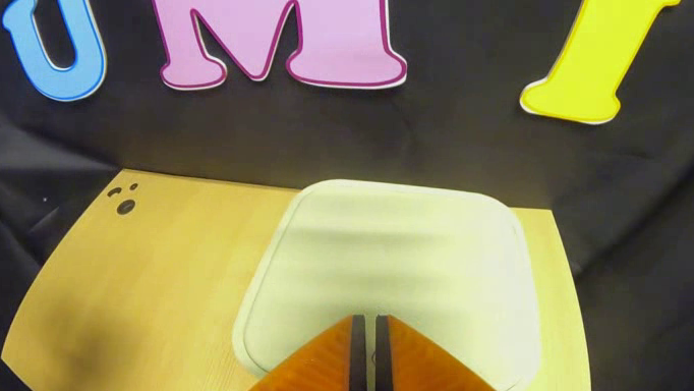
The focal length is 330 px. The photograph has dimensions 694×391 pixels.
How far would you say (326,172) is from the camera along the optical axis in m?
0.570

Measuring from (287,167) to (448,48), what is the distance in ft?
1.210

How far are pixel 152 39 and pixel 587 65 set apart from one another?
0.566m

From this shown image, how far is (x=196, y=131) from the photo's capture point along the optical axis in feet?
1.716

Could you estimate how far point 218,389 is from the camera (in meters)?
0.367

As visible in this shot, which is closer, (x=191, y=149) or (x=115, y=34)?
(x=115, y=34)

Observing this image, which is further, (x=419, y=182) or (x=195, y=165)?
(x=195, y=165)

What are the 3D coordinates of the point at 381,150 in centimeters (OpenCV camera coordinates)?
(5.2, -7.8, 49.1)

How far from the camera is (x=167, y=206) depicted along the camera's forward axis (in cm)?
66.3

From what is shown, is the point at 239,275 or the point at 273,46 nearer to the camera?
the point at 273,46

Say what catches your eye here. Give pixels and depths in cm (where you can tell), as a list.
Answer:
- closed bin lid [393,252]
- desk [166,284]: 50.7 cm

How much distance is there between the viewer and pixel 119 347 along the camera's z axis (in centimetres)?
39.6

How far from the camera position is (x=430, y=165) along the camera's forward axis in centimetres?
50.2

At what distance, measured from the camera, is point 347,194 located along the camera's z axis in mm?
282

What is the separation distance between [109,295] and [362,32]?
2.153 ft

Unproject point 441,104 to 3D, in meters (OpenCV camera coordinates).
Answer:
(0.120, -0.132, 0.391)

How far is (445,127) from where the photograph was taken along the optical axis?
1.396 ft

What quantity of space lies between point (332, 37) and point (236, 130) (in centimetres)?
25.5
